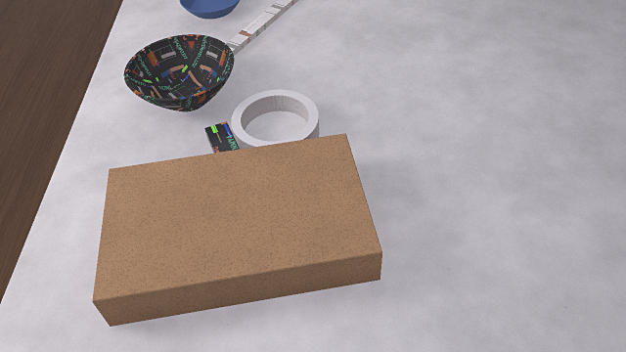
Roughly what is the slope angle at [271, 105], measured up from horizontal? 90°
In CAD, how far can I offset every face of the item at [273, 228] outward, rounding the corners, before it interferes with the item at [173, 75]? 8.2 cm
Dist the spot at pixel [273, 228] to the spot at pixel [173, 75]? 29.8 cm
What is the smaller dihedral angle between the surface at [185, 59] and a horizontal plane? 51°
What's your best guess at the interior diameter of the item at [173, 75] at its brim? 11.9 cm
